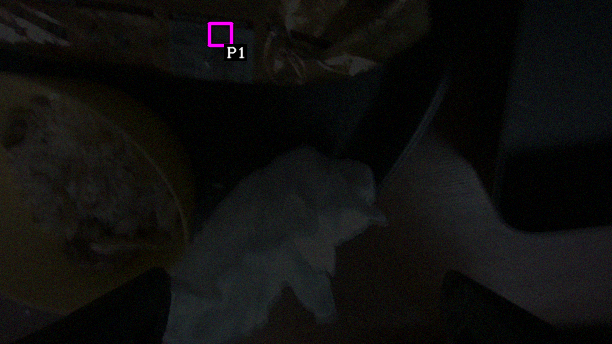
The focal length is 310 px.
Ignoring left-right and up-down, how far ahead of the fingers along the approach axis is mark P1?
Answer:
51 mm
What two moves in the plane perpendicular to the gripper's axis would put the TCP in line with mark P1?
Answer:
left: 30 mm; up: 70 mm
